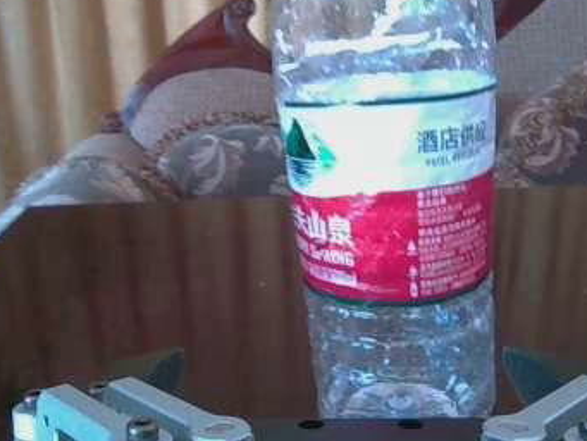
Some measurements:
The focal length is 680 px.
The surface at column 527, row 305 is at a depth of 318mm.
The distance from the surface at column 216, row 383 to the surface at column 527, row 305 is 150mm.
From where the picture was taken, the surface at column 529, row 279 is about 342mm away.
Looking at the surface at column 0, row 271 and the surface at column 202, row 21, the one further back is the surface at column 202, row 21.
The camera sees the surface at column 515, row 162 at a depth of 1380mm.
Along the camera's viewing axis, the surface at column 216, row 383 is 273mm out.
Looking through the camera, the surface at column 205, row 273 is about 368mm away.
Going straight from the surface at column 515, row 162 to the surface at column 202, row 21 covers 769mm.
